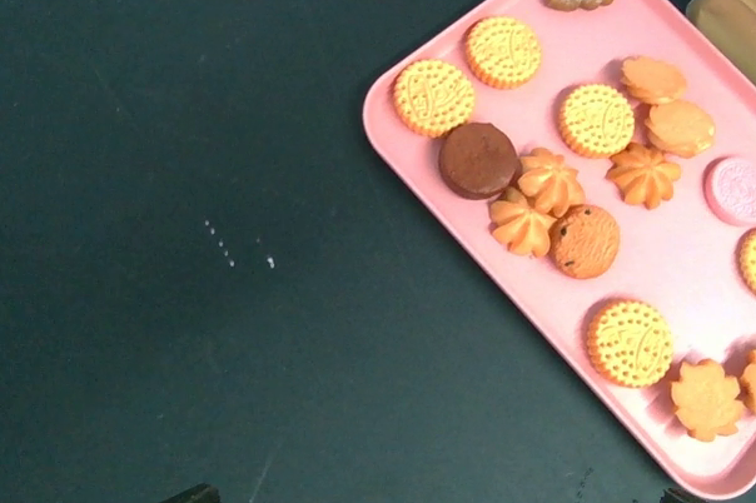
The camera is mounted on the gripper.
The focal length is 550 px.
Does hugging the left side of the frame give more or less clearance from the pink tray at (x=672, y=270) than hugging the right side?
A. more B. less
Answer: A. more
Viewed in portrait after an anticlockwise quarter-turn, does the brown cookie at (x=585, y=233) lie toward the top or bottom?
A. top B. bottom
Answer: A. top
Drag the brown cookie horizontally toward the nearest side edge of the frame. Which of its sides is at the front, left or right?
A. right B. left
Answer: A. right
